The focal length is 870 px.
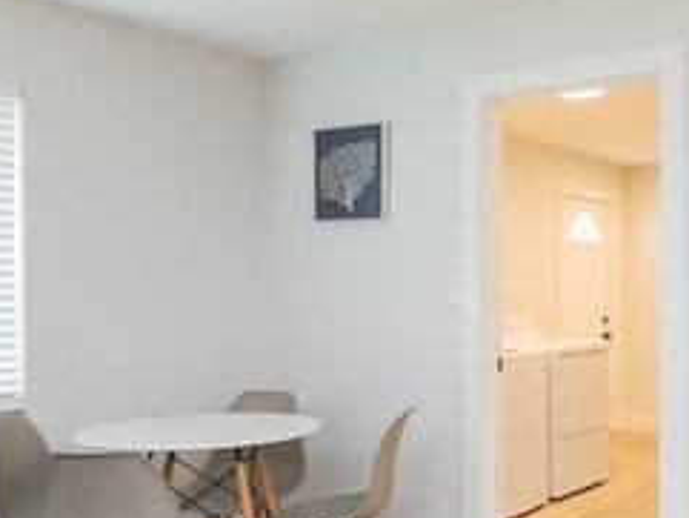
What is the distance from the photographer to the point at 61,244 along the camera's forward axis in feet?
12.5

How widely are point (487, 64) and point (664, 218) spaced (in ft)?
3.36

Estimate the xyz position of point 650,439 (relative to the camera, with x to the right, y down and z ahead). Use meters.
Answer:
(2.51, 1.49, 6.74)

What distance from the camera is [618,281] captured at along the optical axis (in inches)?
287

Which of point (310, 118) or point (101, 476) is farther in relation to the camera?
point (310, 118)

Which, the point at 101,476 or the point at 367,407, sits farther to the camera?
the point at 367,407

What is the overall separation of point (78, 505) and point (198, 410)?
5.00 feet

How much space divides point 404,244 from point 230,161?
101 cm

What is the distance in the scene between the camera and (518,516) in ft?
15.2

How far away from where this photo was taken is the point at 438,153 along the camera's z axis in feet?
12.2

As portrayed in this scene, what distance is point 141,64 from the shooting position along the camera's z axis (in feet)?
13.4

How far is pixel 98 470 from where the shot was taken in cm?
262

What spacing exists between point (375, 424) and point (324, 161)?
1222 mm

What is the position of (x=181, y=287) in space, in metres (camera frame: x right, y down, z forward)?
(-0.67, 0.14, 4.16)

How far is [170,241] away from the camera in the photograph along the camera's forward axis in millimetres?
4131

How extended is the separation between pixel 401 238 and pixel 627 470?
290cm

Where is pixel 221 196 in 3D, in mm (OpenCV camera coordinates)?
(-520, -280, 4325)

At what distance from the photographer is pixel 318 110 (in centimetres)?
424

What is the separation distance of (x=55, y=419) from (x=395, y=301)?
140 cm

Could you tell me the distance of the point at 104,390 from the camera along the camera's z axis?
390cm
